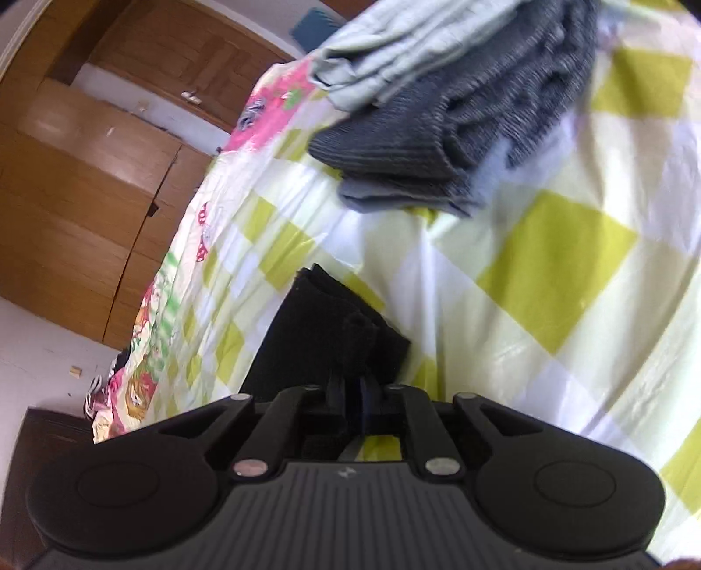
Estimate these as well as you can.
Is the gap between the camera and the point at (x=99, y=116) smaller than 70cm?

No.

From where this photo was taken, how far away is the point at (x=147, y=72)? Report lengths in centimetres.

171.8

Report the depth value at the point at (x=485, y=37). Report lengths in centimetres.

12.8

which is deeper the point at (x=229, y=271) or the point at (x=543, y=413)

point at (x=229, y=271)

Depth reading at the point at (x=601, y=276)? Report lengths in centimetres.

9.0

